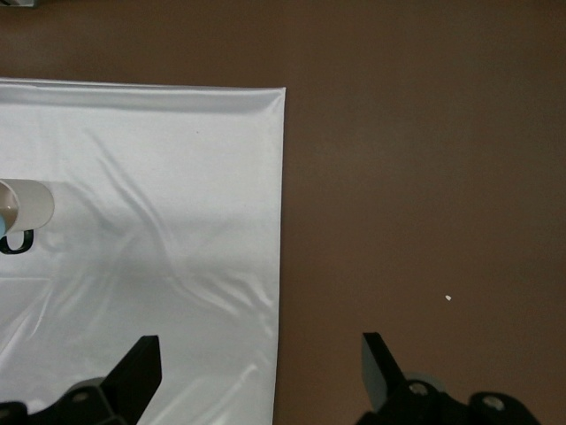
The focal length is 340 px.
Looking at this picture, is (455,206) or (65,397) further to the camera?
(455,206)

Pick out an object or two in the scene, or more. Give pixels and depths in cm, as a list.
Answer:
- mug (31, 201): 54.7 cm

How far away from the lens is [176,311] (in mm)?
612

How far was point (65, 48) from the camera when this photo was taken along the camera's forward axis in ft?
1.90

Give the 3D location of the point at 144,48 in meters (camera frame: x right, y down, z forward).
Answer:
(-0.238, -0.280, 0.575)

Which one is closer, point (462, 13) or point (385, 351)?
point (385, 351)

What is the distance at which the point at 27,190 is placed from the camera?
1.791 ft

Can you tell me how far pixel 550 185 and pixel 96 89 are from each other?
2.602ft

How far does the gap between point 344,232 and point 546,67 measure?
43.0 centimetres

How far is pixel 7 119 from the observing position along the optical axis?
0.59 metres

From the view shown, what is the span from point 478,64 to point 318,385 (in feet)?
2.04

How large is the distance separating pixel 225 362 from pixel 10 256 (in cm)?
43.2

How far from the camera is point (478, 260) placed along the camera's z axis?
59.3 centimetres

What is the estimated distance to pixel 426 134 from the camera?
0.58m

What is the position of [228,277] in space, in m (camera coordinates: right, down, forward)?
(-0.100, 0.112, 0.604)

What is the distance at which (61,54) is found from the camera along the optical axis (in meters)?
0.58

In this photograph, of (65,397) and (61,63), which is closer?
(65,397)

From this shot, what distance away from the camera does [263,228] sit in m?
0.60
